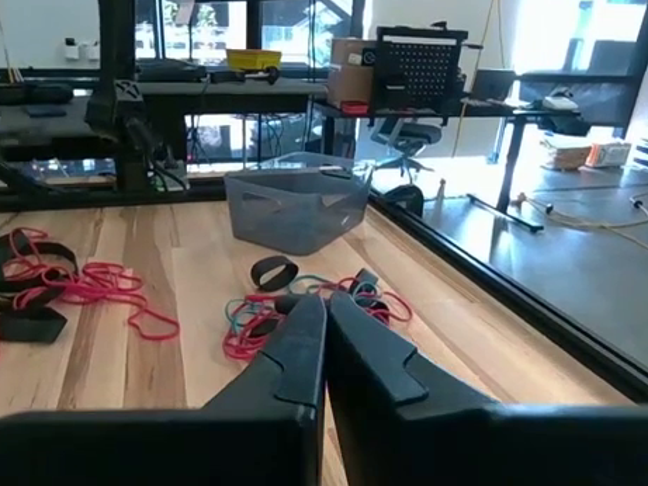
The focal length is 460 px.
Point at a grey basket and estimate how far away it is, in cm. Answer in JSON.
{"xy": [297, 200], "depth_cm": 52.3}
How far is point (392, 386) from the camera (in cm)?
6.3
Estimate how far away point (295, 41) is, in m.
3.392
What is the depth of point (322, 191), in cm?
65.9
